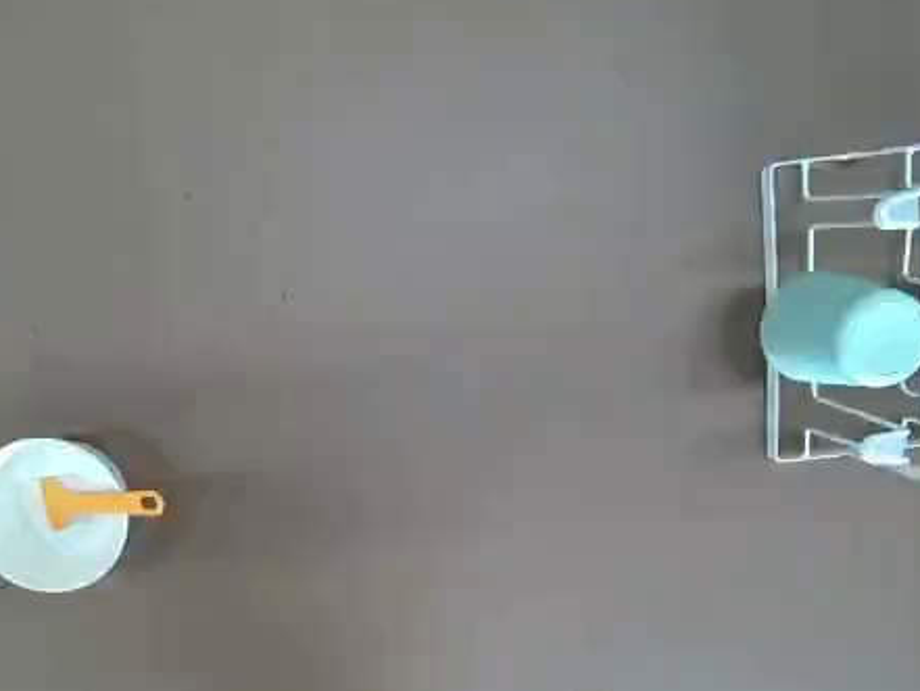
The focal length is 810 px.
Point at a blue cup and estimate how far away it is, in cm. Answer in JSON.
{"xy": [835, 328], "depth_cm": 48.6}
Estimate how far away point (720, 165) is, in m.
0.597
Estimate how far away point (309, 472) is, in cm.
64.0
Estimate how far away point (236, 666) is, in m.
0.672
